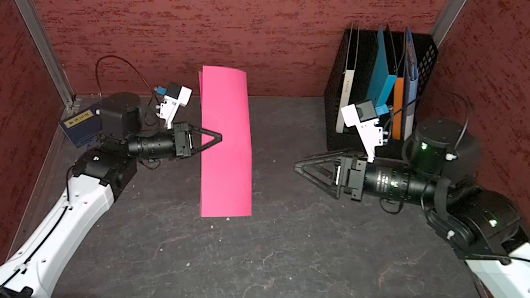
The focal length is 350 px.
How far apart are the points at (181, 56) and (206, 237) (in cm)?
56.7
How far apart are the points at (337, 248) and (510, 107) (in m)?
0.523
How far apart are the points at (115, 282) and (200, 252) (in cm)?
21.7
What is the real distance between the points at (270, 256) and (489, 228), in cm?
55.2
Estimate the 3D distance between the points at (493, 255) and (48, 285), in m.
0.529
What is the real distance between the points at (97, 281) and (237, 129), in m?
0.513
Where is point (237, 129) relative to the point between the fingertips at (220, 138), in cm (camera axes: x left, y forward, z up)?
-3.6, 2.8, 1.9
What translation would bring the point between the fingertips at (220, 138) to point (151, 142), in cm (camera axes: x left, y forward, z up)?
12.4, -6.4, -0.4
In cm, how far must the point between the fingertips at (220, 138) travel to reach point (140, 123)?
16.5
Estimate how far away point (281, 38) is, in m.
1.076
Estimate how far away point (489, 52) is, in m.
0.871
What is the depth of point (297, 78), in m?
1.196
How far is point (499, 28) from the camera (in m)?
0.834
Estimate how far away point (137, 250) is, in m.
0.887
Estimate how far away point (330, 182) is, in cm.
50.3
